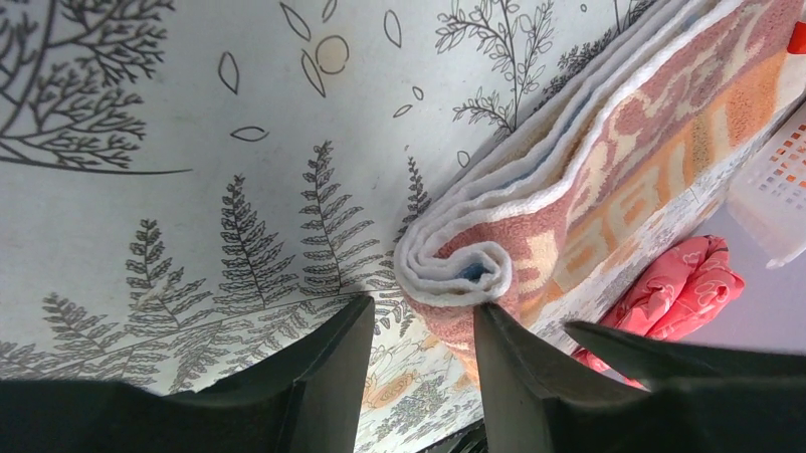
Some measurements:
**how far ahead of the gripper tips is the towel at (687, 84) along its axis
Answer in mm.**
73

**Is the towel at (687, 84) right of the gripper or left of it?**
right

